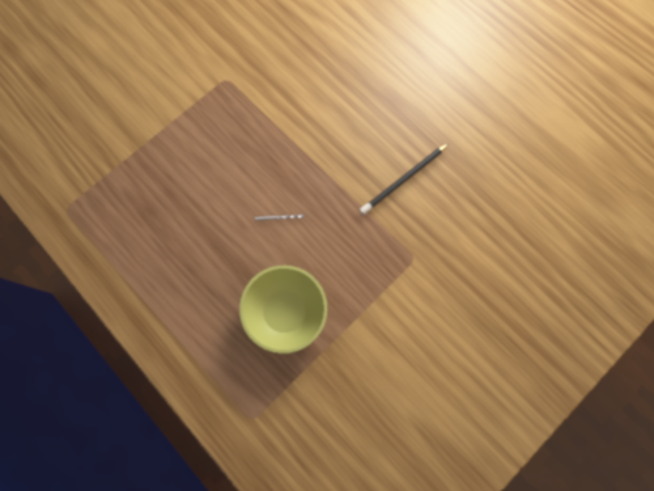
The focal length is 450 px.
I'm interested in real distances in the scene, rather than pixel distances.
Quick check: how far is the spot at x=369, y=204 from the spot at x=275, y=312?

159 millimetres

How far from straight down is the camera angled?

16 degrees

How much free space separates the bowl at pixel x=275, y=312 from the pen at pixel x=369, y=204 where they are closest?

99 millimetres

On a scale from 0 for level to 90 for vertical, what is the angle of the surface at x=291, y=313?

0 degrees

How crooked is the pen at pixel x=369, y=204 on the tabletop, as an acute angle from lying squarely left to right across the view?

40 degrees

